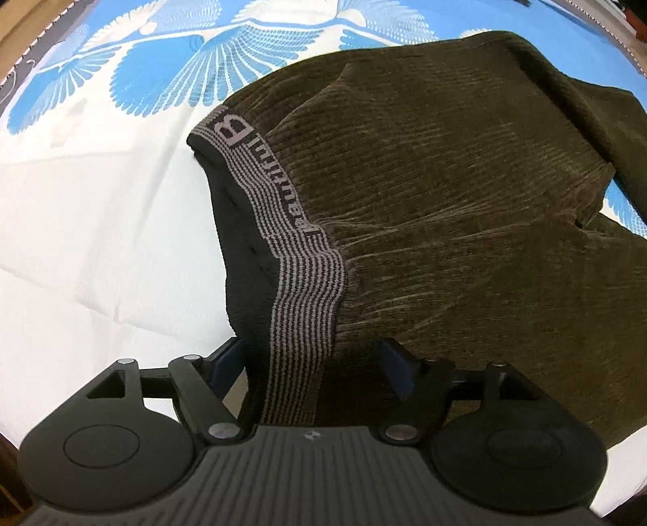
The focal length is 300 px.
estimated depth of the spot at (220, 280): 19 centimetres
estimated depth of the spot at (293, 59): 24 centimetres
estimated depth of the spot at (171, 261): 19 centimetres
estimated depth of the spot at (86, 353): 18 centimetres
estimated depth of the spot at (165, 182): 21 centimetres
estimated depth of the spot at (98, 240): 20 centimetres
